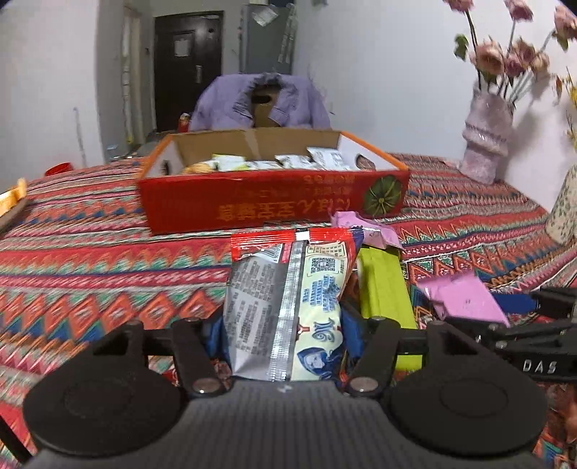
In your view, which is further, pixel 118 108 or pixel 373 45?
pixel 118 108

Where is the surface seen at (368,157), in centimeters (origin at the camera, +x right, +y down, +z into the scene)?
(13.1, -13.2, 40.3)

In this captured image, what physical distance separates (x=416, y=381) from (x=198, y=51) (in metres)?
4.795

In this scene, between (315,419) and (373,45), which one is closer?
(315,419)

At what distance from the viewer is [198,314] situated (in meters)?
0.198

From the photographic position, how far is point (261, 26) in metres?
2.137

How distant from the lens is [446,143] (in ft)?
2.627

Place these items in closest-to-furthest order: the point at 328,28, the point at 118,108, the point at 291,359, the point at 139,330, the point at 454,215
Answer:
the point at 139,330
the point at 291,359
the point at 454,215
the point at 328,28
the point at 118,108

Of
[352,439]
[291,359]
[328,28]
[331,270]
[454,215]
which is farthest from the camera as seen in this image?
[328,28]

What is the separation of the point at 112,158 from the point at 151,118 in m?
1.877

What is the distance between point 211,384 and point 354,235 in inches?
4.98

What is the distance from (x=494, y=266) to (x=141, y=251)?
0.413 m

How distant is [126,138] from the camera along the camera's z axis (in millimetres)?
2758

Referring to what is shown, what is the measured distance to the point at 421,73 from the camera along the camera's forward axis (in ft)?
2.728

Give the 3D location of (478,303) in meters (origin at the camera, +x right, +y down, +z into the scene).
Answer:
(0.161, 0.053, 0.180)

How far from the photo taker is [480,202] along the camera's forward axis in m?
0.436

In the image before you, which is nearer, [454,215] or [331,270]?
[331,270]

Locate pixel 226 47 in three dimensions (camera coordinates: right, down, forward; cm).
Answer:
(-97.7, -311.4, 346.8)

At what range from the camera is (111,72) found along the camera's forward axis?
6.506ft

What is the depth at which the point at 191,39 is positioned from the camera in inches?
127.70

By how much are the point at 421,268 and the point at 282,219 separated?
0.163 metres

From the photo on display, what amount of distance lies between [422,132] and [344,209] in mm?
856

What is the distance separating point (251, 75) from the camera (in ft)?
3.290
